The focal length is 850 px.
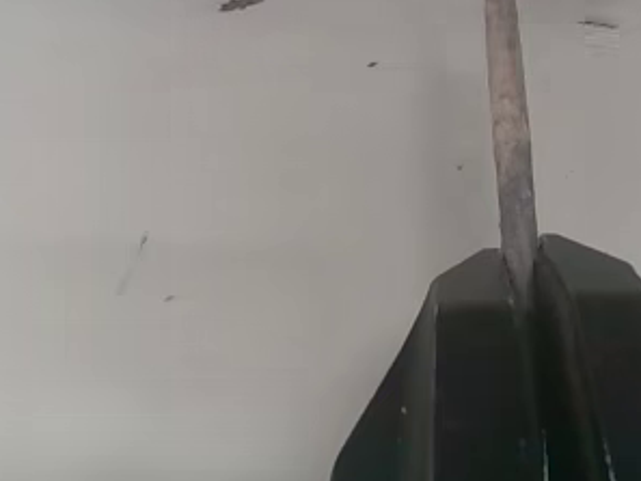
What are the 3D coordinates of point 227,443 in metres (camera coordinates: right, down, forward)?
(-0.011, 0.025, 0.110)

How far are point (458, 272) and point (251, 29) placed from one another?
0.072 metres

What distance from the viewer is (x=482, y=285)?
0.261ft

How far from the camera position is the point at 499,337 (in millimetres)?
71

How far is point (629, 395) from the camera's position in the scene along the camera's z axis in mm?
64

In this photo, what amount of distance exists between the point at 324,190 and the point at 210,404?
0.111ft

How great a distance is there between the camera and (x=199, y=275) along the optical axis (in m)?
0.121

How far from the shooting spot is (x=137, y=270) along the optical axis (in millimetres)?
123

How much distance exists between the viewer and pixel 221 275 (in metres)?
0.121

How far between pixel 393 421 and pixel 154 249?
63 millimetres

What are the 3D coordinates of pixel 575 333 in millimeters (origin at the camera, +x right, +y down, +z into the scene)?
(21, 8, 70)

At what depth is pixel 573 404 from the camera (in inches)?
2.65

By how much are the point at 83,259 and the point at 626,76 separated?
0.085m

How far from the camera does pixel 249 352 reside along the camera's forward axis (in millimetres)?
115

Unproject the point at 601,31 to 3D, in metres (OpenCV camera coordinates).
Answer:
(0.046, -0.034, 0.133)

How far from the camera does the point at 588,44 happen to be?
0.433ft
